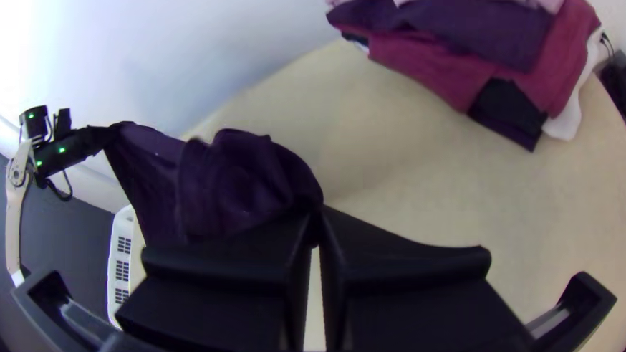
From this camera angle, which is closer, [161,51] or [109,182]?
[161,51]

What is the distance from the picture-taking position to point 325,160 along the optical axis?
0.34 meters

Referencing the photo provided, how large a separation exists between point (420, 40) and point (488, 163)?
0.504 ft

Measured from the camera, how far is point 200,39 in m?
0.45

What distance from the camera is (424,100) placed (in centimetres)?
28.6

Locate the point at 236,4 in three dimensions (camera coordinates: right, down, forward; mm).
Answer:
(-159, -337, 387)

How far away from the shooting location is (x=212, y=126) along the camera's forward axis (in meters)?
0.57

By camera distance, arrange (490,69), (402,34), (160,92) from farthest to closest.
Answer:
(160,92), (402,34), (490,69)

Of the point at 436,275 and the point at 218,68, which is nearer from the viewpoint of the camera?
the point at 436,275

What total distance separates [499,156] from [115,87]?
85.6 centimetres

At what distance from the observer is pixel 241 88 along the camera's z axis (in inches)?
23.41

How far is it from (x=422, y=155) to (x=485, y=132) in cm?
8.4

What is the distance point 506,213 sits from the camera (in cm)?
19.2

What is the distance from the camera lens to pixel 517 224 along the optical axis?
182mm

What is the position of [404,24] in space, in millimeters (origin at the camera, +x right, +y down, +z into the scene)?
(93, -151, 202)

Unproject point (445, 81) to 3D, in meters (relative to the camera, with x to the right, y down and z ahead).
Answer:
(0.141, -0.097, 0.219)

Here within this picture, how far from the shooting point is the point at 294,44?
0.49 metres

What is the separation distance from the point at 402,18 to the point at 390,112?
0.14 m

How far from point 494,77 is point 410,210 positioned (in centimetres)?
16.7

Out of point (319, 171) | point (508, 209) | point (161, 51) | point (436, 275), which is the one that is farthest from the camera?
point (161, 51)

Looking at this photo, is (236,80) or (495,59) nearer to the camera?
(495,59)

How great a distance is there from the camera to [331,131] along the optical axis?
0.35 m

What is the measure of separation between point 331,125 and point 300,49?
264mm
